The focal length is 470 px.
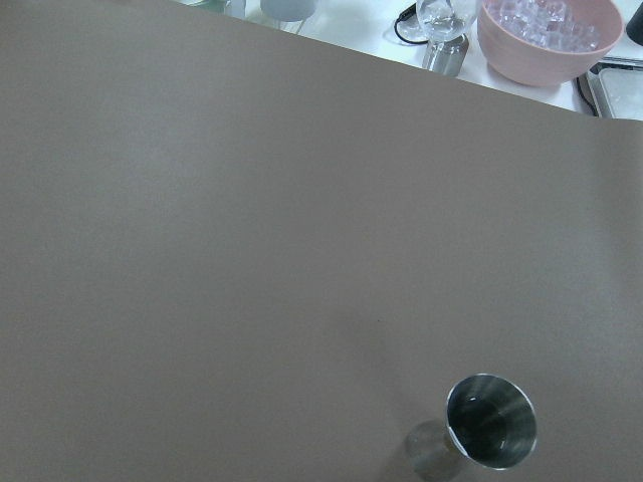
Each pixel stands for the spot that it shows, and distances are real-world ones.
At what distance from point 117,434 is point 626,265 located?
449 millimetres

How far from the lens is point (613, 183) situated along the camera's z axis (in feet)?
1.557

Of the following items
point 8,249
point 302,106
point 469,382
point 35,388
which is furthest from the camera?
point 302,106

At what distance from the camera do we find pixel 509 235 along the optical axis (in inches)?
17.23

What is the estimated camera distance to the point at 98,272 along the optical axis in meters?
0.395

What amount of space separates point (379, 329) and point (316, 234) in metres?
0.104

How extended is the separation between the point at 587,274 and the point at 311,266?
0.248 meters

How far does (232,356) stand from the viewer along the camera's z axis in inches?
14.36

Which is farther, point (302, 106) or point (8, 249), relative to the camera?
point (302, 106)

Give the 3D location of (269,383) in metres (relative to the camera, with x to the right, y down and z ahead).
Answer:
(-0.040, 0.106, 0.356)

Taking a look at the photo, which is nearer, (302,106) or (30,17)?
(302,106)

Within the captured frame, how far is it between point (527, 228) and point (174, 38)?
1.480 feet

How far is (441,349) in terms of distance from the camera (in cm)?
37.7

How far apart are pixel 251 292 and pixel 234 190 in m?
0.110

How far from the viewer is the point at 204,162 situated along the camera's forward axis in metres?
0.463

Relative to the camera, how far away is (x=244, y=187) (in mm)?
450

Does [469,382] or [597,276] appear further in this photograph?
[597,276]

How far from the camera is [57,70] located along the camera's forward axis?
0.517m

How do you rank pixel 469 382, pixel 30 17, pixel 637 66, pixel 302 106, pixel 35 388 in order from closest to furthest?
pixel 469 382 < pixel 35 388 < pixel 302 106 < pixel 30 17 < pixel 637 66

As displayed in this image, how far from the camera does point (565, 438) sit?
346 millimetres

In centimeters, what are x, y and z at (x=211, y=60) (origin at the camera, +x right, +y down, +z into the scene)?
(-12.8, -21.1, 53.9)

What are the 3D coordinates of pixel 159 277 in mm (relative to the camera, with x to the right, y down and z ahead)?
(-138, 29, 396)

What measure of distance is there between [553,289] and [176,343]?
32.3 centimetres
